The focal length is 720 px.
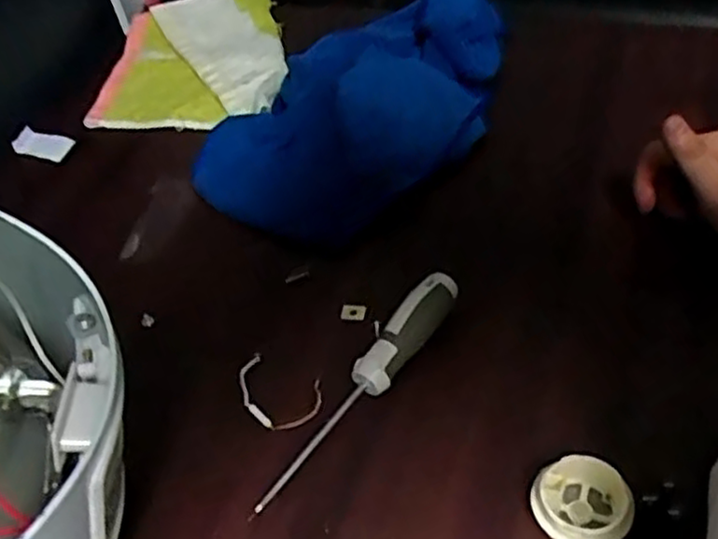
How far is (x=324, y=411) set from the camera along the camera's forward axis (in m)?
0.411

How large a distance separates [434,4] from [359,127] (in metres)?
0.189

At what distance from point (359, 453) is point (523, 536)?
0.097 m

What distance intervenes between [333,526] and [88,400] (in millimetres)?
166

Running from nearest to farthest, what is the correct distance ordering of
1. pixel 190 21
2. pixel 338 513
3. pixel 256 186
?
1. pixel 338 513
2. pixel 256 186
3. pixel 190 21

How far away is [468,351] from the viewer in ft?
1.436

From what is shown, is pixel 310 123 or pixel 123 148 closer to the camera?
pixel 310 123

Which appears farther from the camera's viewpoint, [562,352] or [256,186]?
[256,186]

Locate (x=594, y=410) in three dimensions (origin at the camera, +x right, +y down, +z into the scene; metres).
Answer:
(0.134, 0.080, 0.406)

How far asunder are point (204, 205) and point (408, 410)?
0.246 m

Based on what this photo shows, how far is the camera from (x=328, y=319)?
462mm

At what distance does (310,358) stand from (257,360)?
0.033m

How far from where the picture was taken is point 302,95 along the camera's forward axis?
593mm

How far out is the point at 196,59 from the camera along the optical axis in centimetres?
70.0

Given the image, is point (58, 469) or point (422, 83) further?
point (422, 83)

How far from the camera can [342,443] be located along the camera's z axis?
393mm

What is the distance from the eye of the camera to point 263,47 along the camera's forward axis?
71.4 centimetres

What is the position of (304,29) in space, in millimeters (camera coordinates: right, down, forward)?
(-60, -264, 808)

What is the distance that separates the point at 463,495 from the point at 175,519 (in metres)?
0.153

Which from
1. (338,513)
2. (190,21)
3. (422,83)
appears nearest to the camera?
(338,513)

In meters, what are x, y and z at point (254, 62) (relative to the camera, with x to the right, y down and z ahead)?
(-0.099, -0.196, 0.693)

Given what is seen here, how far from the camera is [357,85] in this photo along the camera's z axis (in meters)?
0.591

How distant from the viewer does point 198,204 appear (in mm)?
561
